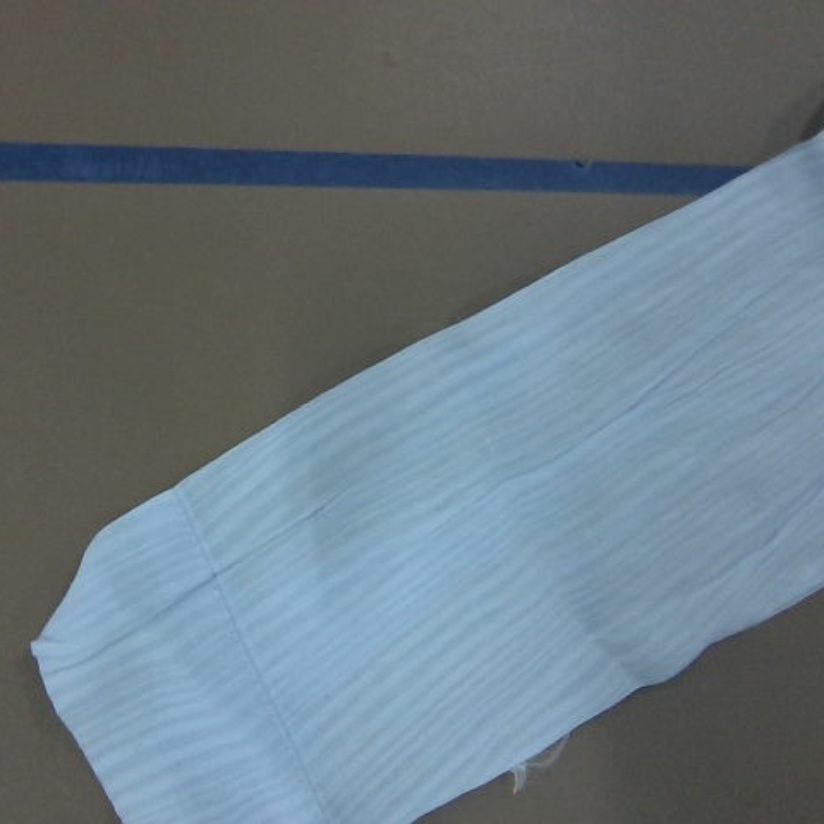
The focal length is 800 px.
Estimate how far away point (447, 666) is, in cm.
22.8
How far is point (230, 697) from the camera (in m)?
0.21
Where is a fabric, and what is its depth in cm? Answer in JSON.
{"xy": [512, 524], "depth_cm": 23.4}
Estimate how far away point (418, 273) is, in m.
0.23
